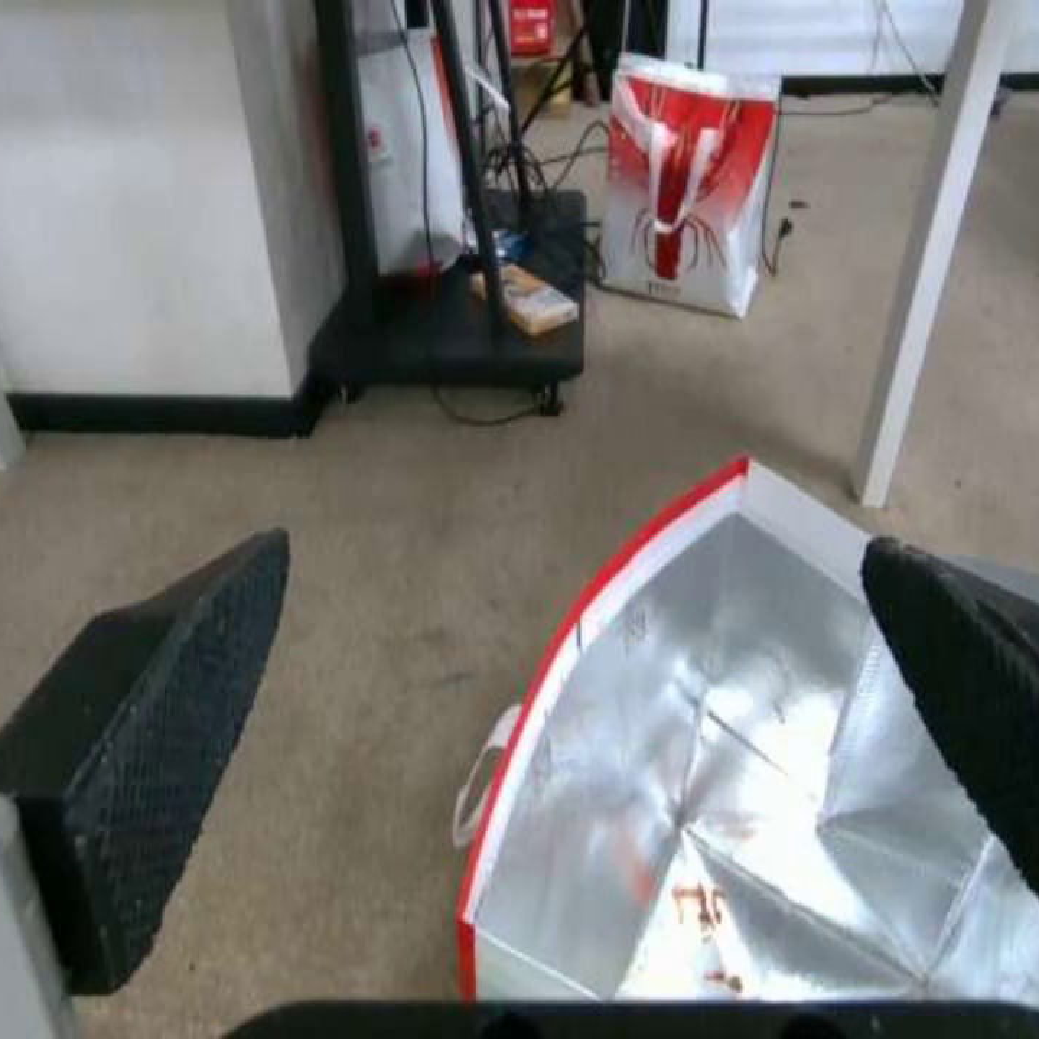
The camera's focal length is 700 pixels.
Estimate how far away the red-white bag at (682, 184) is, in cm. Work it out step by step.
Actual span ≈ 26.8 cm
Opposite edges: (607, 176), (762, 194)
Apparent span = √((762 - 607)² + (194 - 176)²) = 156 px
Depth = focal length · actual span / apparent span = 700 · 26.8 / 156 = 120.3 cm
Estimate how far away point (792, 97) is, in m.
2.56
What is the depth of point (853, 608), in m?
0.37
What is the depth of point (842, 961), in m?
0.47
